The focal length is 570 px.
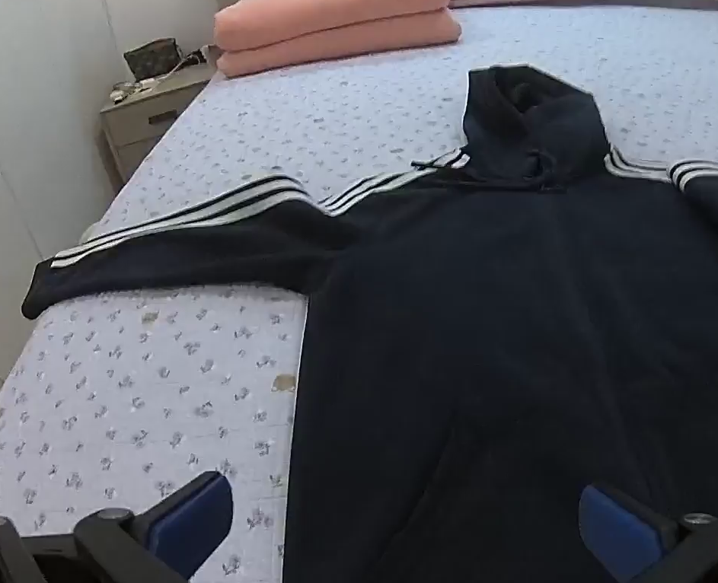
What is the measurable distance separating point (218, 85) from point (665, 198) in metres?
1.098

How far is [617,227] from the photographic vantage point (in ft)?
1.881

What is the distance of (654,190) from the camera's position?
626 millimetres

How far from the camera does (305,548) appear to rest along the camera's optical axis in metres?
0.344

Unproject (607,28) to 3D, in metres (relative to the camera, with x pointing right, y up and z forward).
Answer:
(0.649, 0.740, 1.353)

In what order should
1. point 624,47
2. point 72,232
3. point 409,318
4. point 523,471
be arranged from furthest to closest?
point 72,232
point 624,47
point 409,318
point 523,471

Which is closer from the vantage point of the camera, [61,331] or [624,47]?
[61,331]

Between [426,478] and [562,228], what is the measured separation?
0.339 metres

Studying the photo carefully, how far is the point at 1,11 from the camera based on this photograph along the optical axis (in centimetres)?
131.2

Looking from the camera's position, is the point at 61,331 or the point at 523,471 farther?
the point at 61,331

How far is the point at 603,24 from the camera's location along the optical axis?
1.391 metres

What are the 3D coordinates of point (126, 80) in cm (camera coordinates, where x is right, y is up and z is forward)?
(-92.4, 84.1, 202.9)

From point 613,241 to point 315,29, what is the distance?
1.036 meters

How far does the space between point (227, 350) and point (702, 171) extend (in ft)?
1.884

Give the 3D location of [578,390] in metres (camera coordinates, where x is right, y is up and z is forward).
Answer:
(0.161, -0.072, 0.399)

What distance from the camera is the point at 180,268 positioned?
0.642 m

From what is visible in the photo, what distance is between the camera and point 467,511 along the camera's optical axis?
33.6 centimetres

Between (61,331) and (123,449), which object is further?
(61,331)

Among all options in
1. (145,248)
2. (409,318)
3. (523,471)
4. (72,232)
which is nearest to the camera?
(523,471)

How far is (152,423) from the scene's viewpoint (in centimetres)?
46.7

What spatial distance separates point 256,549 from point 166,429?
151mm

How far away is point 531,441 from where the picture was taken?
36.9 cm

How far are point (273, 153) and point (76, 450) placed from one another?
1.913 ft
